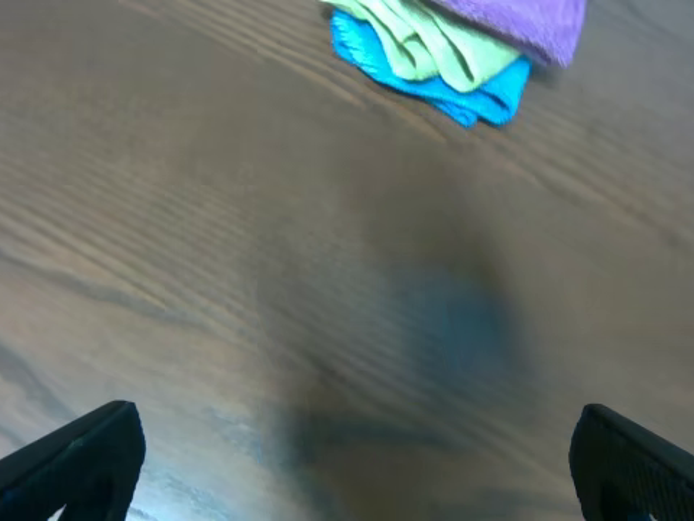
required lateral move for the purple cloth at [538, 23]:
right
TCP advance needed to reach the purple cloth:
27 centimeters
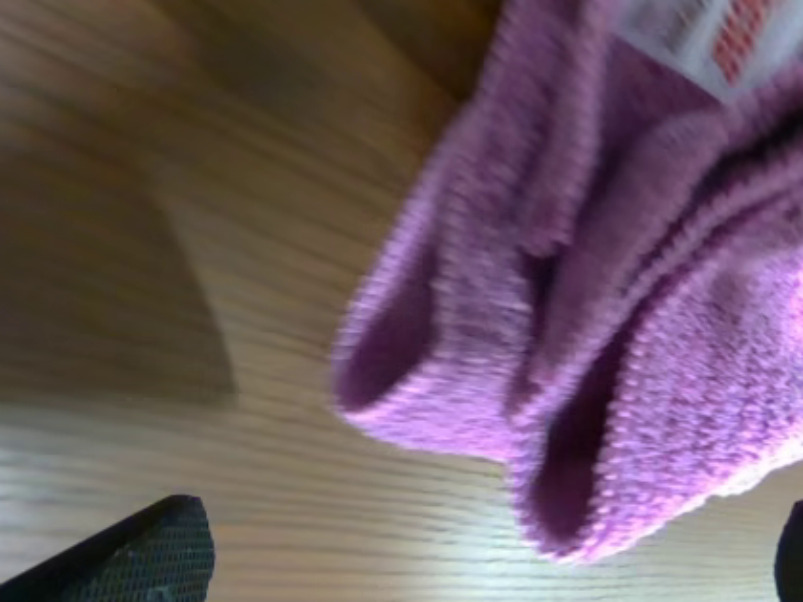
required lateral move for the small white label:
right
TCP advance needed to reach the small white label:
4 centimeters
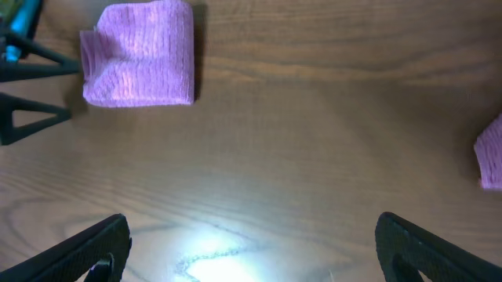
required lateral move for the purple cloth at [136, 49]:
left
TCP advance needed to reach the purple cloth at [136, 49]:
25 centimeters
